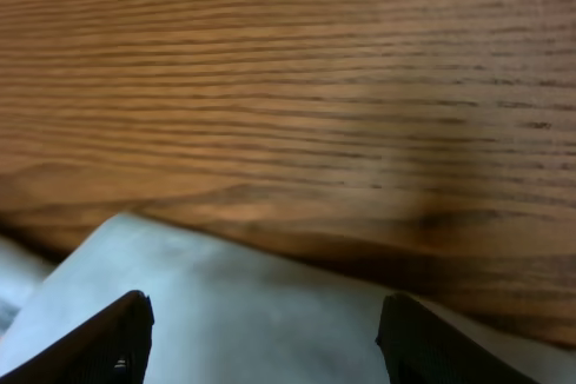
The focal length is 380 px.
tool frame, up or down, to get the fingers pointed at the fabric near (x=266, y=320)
Down.
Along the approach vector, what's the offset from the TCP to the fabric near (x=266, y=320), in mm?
23 millimetres.
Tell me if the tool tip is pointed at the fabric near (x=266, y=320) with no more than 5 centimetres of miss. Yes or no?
Yes.
